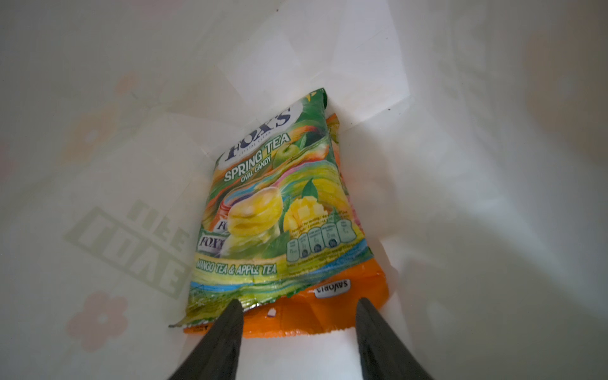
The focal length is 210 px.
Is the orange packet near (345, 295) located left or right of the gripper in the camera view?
right
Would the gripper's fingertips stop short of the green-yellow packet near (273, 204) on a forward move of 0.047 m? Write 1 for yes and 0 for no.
1
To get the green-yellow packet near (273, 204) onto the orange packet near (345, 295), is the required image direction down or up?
down
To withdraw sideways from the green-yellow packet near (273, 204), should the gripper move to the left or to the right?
right
